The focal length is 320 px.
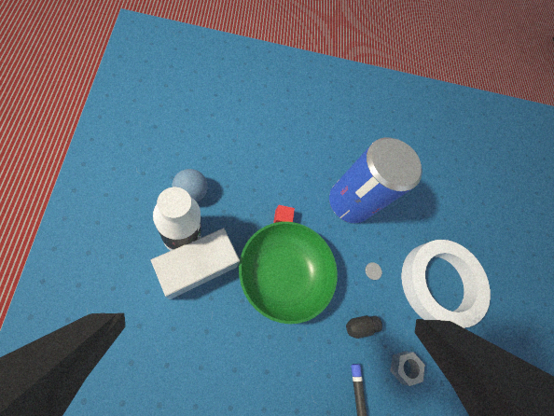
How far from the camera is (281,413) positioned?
0.35 metres

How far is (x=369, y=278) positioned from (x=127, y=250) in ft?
1.00

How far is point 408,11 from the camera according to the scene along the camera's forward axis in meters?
2.13

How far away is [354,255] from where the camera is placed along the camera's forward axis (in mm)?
431

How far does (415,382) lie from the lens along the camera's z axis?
0.37 meters

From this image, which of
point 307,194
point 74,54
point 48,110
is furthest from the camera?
point 74,54

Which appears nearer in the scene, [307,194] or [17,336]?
[17,336]

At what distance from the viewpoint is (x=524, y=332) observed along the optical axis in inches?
17.52

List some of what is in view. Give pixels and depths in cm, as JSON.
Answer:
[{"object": "bottle", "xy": [177, 217], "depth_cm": 28.6}, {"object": "can", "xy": [376, 180], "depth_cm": 33.9}, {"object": "coin", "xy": [373, 270], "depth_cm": 42.7}, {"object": "plug", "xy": [364, 326], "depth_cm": 37.7}, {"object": "bowl", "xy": [287, 272], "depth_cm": 39.9}, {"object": "block", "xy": [195, 263], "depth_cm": 34.1}]

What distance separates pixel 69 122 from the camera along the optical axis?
136.7cm

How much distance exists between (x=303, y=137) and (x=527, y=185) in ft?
1.29

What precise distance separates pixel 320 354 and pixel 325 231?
152 mm

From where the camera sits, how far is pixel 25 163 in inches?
49.95

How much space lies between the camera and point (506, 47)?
2.22m

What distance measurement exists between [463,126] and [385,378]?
0.43m

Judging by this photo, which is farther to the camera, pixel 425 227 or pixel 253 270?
pixel 425 227

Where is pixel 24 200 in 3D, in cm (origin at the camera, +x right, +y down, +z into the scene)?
(-98.2, -3.1, 122.1)

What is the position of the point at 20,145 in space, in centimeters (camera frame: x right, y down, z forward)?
(-105.5, -25.6, 128.9)
